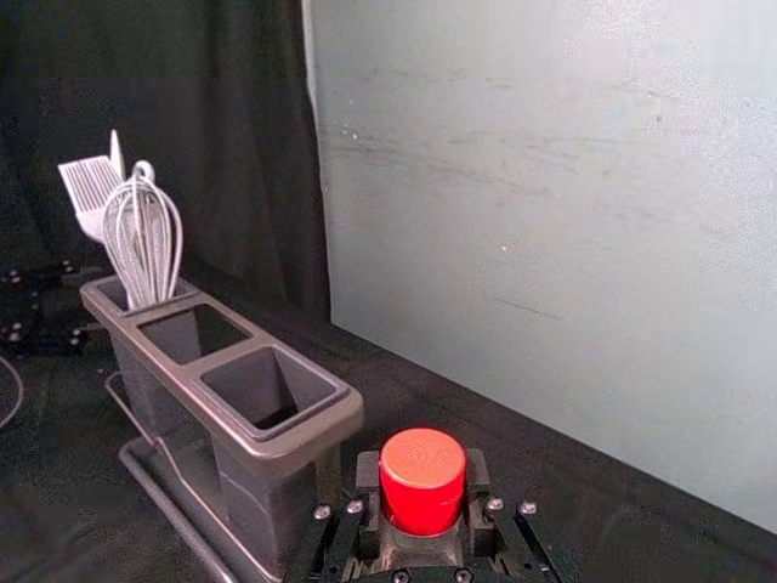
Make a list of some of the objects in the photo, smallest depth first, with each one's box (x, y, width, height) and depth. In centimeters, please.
gray utensil holder: [81, 277, 282, 301]; 28.0 cm
white whisk: [102, 162, 81, 148]; 30.0 cm

